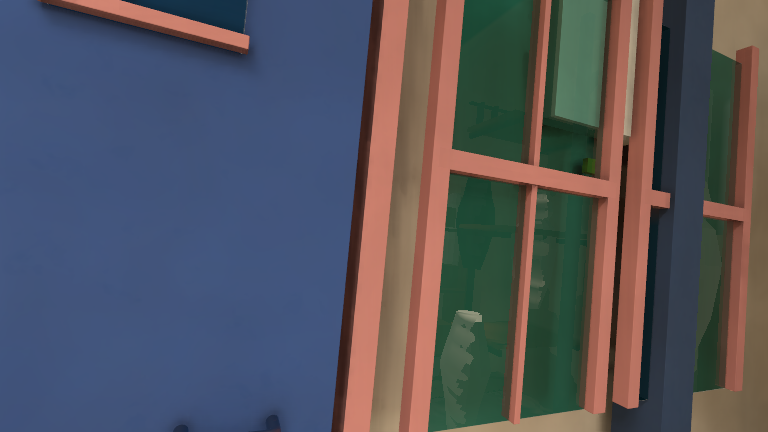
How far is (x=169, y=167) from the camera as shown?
612 mm

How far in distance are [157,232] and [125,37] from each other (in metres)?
0.325

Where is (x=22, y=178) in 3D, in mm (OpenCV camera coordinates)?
(-544, -56, 539)

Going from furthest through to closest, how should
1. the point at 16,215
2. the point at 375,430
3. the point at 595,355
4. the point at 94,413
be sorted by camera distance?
the point at 595,355
the point at 375,430
the point at 94,413
the point at 16,215

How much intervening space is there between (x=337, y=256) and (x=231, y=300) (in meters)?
0.210

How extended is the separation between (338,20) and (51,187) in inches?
22.68

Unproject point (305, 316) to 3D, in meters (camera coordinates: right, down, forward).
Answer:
(-0.154, 0.197, 0.701)

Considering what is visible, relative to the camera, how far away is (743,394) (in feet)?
5.527

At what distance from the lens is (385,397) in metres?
0.982

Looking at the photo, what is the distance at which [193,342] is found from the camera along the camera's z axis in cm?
62.6

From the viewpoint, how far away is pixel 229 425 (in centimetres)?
64.8

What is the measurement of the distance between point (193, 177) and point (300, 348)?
374 mm

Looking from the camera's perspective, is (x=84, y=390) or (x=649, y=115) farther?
(x=649, y=115)

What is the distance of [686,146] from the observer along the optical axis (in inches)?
46.52

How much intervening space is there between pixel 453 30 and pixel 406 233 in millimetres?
525

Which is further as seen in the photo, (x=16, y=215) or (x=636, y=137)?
(x=636, y=137)

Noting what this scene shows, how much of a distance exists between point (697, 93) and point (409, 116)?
1011 millimetres

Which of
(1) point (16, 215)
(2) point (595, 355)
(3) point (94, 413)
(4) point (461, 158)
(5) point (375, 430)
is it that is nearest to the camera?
(1) point (16, 215)

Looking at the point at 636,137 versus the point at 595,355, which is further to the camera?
the point at 636,137

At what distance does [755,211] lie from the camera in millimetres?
1730

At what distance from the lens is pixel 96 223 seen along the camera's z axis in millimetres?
573

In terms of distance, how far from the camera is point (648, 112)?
3.707ft

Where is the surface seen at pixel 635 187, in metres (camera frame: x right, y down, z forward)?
(0.797, -0.090, 1.135)
